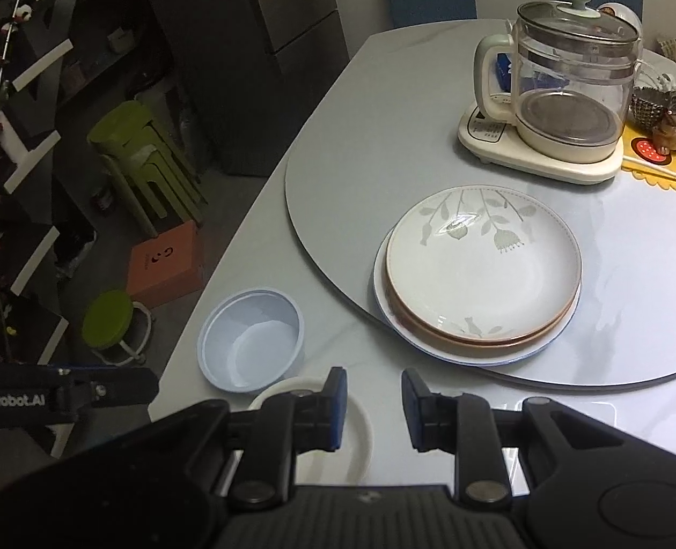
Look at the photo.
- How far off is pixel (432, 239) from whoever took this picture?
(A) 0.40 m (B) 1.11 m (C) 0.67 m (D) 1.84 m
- (A) 0.40 m
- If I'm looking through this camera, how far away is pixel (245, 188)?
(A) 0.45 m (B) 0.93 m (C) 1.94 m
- (C) 1.94 m
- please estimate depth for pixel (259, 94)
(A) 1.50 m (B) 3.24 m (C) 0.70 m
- (A) 1.50 m
